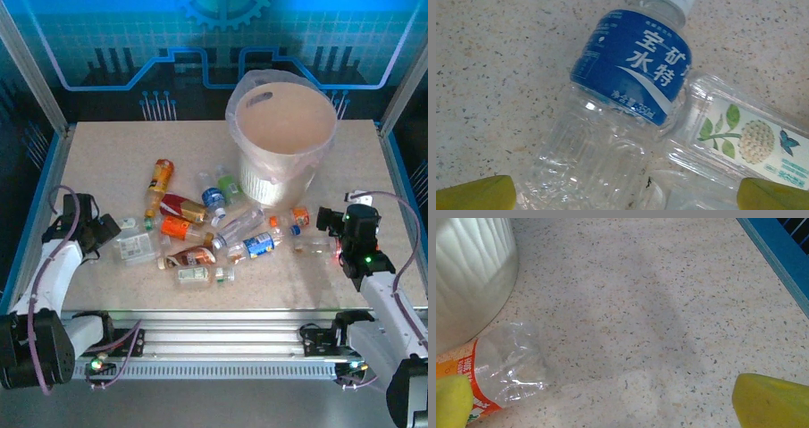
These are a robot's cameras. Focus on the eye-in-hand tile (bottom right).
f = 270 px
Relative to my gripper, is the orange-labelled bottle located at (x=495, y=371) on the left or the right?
left
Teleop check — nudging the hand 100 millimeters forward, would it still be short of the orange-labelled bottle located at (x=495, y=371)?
no
